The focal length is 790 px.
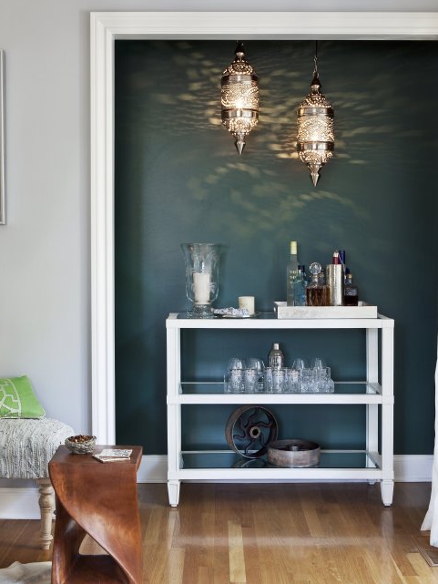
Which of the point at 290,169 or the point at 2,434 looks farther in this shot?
the point at 290,169

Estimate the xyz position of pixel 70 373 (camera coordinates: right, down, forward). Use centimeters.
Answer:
(-71, 39, 374)

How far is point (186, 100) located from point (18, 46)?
94cm

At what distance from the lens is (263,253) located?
4239mm

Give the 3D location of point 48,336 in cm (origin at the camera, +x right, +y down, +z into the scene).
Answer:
(-81, 21, 373)

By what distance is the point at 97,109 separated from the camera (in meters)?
3.67

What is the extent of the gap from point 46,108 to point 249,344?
1605mm

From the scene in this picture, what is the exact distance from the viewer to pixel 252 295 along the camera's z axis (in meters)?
4.25

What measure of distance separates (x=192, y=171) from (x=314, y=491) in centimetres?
180

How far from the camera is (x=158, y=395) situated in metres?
4.29

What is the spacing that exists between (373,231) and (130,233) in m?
1.31

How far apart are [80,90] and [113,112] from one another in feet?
0.59

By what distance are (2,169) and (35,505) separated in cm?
158

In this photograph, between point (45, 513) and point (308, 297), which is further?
point (308, 297)

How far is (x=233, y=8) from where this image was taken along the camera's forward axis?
369cm

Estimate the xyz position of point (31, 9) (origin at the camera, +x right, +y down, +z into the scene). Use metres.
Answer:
(-0.88, -1.32, 3.68)

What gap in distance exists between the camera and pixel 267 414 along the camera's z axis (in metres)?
4.22

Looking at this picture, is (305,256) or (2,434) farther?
(305,256)

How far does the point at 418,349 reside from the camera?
4.26m

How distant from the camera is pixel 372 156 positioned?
13.8 ft

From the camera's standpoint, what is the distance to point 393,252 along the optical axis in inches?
167
